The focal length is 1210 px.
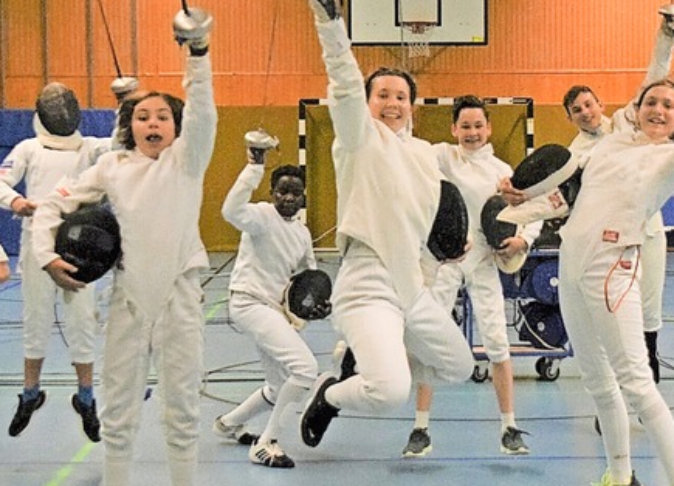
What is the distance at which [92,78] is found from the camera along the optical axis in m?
16.7

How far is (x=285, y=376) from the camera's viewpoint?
5.52 m

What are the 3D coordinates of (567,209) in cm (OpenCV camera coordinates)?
(85, -12, 440)

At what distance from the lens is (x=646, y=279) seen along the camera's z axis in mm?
6030

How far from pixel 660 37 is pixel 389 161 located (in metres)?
1.40

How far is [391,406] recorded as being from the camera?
159 inches

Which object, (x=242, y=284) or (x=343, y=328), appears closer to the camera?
(x=343, y=328)

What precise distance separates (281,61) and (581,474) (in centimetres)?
1213

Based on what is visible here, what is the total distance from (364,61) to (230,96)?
194cm

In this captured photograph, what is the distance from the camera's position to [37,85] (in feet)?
55.5

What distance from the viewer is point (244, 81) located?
1666cm

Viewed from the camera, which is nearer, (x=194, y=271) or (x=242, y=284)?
(x=194, y=271)

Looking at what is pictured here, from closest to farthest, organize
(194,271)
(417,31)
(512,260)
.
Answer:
1. (194,271)
2. (512,260)
3. (417,31)

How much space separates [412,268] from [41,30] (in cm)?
1364

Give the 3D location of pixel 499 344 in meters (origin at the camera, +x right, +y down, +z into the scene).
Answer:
(0.77, 0.48, 5.73)

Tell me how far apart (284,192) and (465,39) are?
1118cm

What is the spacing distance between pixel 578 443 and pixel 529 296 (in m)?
1.91

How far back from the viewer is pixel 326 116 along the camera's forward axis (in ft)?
53.1

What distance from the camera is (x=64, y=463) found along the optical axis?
555cm

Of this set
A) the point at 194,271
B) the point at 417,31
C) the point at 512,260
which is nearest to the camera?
the point at 194,271

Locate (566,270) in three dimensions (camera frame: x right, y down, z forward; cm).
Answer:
(80, 9, 418)

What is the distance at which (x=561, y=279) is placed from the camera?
422 cm

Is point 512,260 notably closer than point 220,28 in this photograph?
Yes
